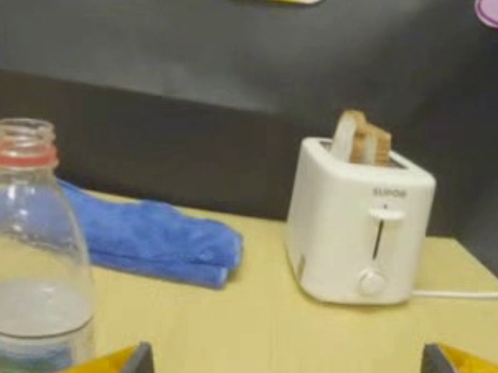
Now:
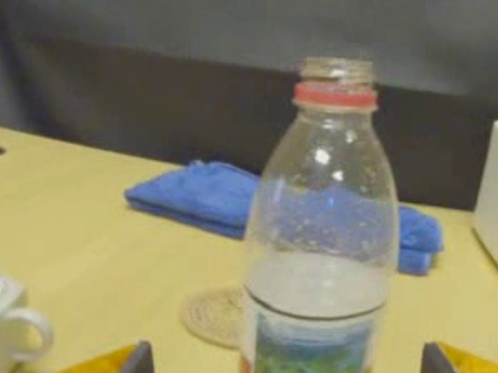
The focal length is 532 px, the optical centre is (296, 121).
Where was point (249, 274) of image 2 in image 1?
out of view
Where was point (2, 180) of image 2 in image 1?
out of view
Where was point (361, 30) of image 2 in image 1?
[179, 47]
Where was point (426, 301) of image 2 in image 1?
[220, 313]
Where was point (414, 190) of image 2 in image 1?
[234, 201]
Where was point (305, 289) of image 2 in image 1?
[14, 317]
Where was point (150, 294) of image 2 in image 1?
out of view
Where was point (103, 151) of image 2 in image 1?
out of view
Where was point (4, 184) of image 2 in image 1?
out of view
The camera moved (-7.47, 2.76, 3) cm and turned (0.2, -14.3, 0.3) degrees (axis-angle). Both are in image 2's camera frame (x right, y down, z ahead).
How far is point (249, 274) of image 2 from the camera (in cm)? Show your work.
Match in image 1: out of view, so can't triangulate
Depth ≈ 20.4 cm
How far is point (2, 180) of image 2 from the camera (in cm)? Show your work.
Match in image 1: out of view, so can't triangulate
Depth ≈ 64.9 cm
